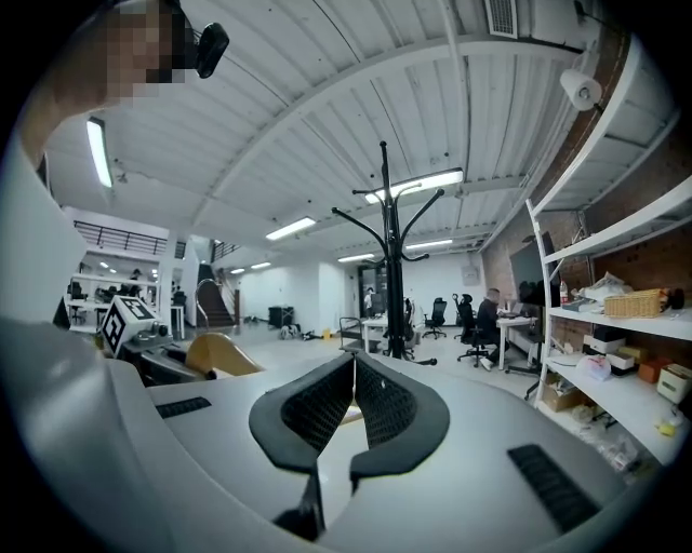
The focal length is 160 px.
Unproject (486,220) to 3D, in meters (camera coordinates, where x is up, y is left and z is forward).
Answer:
(1.285, -3.224, 3.167)

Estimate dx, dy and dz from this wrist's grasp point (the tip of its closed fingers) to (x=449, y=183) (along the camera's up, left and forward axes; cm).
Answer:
(109.6, -112.0, 145.3)

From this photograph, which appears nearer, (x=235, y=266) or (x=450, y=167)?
(x=450, y=167)

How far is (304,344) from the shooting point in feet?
13.30

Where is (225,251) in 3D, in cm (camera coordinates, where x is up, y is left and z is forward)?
(79.9, 434.5, 478.1)

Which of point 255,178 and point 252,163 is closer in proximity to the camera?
point 252,163

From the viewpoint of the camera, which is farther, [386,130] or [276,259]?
[276,259]

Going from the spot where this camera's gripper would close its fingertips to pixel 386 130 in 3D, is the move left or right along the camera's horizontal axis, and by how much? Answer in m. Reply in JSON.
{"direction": "right", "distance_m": 0.363}

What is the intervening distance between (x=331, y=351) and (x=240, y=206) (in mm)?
3506

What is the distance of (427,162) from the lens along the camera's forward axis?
1733 mm

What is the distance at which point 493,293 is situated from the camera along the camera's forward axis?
2159mm

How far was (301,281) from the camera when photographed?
4.86 m

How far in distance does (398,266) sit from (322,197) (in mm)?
2456

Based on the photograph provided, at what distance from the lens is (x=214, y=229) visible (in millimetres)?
3048

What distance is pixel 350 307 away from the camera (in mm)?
5139

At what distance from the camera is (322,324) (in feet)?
15.04

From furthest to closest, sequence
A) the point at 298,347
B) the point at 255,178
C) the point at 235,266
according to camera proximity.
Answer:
the point at 235,266 → the point at 298,347 → the point at 255,178

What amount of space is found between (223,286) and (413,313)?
20.487 feet

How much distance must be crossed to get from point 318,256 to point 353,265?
1207mm

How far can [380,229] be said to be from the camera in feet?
12.78

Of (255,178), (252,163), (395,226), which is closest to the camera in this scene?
(395,226)

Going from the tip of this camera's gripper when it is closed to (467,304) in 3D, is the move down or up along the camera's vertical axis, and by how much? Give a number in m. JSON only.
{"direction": "down", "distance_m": 0.475}

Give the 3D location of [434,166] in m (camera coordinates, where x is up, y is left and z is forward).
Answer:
(1.418, -1.086, 1.791)

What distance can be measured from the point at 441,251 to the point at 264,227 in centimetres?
495.2

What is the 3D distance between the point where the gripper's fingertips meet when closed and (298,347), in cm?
428.5

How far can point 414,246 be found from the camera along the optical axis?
4065 millimetres

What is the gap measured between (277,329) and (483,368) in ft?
17.25
